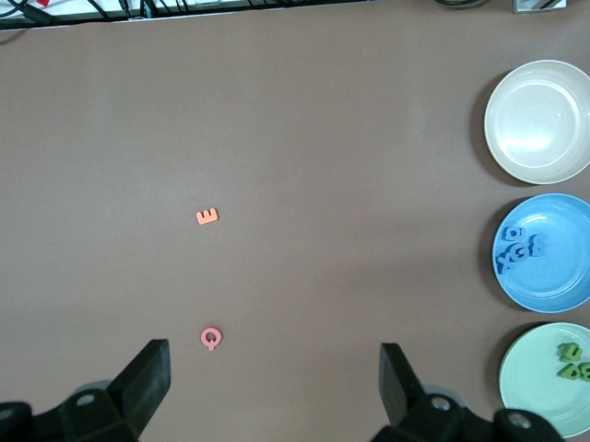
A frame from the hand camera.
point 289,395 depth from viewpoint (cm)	61
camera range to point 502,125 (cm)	59
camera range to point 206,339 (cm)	60
